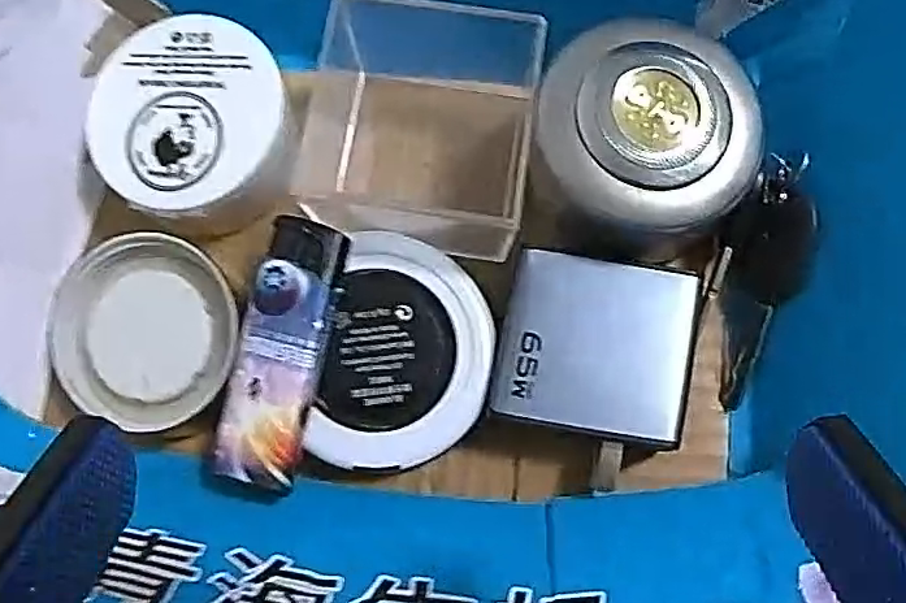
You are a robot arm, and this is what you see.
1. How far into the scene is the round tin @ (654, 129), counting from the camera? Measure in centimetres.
~22.3 centimetres
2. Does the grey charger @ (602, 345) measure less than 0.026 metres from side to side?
no
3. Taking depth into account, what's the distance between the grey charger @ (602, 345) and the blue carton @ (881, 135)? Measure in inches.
~4.2 inches
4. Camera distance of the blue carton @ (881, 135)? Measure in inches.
~8.6 inches
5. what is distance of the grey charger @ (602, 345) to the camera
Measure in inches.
~9.0 inches
